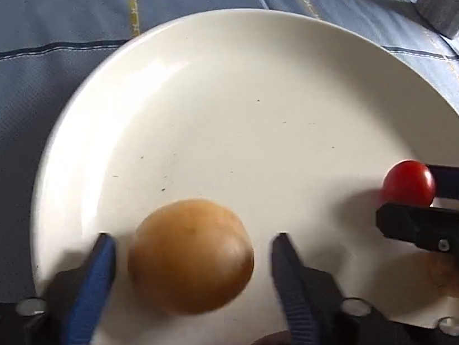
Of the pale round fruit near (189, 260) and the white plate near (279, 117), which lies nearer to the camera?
pale round fruit
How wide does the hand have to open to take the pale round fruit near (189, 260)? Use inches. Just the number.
1.7
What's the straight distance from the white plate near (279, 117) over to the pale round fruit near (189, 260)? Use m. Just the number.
0.112
